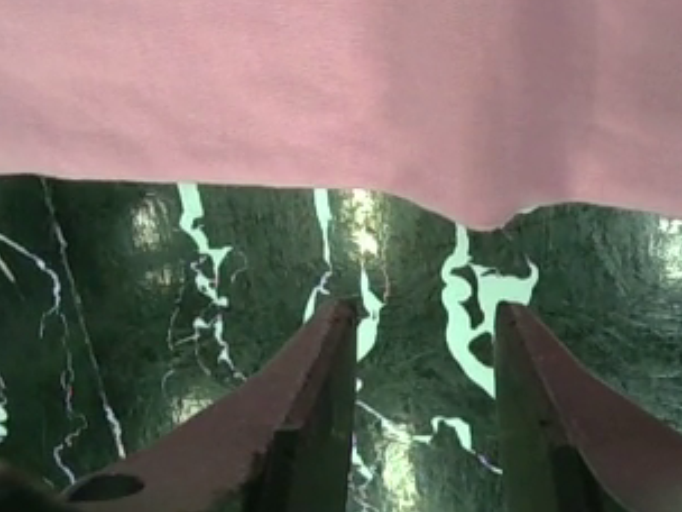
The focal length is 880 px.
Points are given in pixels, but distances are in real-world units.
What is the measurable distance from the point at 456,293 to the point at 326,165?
0.144ft

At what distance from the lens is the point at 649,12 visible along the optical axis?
0.162 metres

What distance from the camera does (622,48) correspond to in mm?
167

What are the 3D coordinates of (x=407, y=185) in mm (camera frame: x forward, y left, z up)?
(196, -15, 16)

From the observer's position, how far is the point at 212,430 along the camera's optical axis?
3.72 inches

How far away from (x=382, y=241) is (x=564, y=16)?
2.74 inches

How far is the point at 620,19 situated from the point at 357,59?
5.6 centimetres

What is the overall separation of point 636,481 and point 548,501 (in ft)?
0.034

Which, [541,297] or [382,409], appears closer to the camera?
[541,297]

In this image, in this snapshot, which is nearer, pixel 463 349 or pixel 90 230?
pixel 463 349

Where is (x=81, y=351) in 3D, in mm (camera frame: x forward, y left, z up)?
(264, 74, -27)

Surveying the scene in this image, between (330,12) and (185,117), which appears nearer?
(330,12)

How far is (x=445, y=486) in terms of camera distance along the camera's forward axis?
0.795ft

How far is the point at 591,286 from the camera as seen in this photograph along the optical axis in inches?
7.77

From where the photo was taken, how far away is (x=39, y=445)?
0.955ft

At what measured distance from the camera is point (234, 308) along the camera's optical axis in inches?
9.29

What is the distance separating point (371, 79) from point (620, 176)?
0.187 ft

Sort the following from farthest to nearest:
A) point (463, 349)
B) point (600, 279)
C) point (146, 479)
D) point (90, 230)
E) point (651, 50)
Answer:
point (90, 230)
point (463, 349)
point (600, 279)
point (651, 50)
point (146, 479)

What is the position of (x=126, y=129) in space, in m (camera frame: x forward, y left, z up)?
(0.216, 0.051, 0.031)

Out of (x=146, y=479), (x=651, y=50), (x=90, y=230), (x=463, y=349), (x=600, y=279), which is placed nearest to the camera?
(x=146, y=479)

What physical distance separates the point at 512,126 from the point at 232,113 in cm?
6.5

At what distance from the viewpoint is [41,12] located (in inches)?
8.23

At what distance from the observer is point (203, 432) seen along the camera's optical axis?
9.4 centimetres
